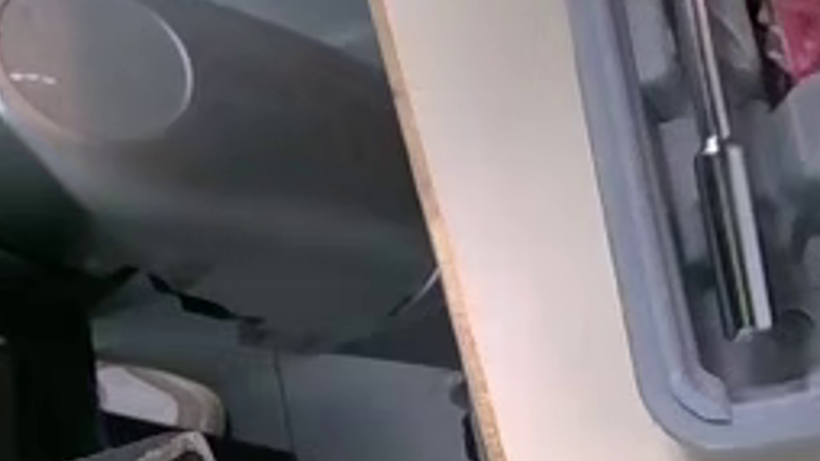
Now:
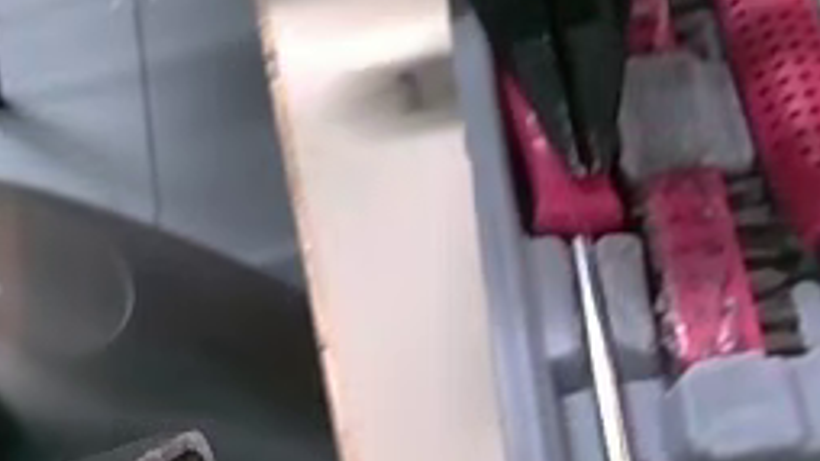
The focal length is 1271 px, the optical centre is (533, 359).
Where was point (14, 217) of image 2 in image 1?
[61, 0]
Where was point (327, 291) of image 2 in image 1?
[396, 35]
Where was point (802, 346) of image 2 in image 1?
out of view
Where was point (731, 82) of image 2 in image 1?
out of view
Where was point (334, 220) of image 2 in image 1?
out of view
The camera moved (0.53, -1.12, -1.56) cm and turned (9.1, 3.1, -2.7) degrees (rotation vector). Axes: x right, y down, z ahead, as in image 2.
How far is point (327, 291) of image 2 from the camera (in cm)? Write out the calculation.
Same point in image 1: (396, 35)
Lens distortion: small
With the camera's turn undone = (396, 35) rotated by (-9.1, -3.1, 2.7) degrees = (341, 234)
Shift in y = 234 - 291 = -57 px
Pixels from centre = 234 - 359 = -125 px
Depth = (focal length · move down - pixels from centre · move ahead) / shift = (1271 · (-1.12) - (-125) · (-1.56)) / (-57) = (-1423.52 - 195) / (-57) = -1618.52 / (-57) = 28.4 cm
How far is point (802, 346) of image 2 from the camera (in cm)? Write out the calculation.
Same point in image 1: out of view, so can't triangulate
Estimated depth ≈ 25.0 cm
